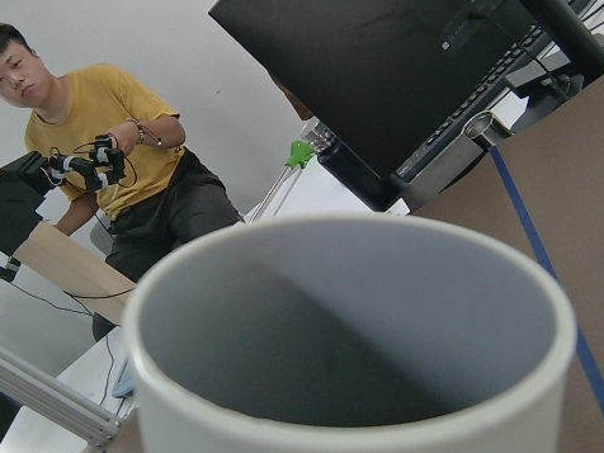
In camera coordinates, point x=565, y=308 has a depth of 4.3 in.
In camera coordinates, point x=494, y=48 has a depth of 29.9 in.
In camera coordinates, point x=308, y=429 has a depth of 3.3 in.
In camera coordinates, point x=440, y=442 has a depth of 3.3 in.
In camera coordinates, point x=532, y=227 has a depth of 22.4 in.
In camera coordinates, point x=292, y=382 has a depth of 6.2 in.
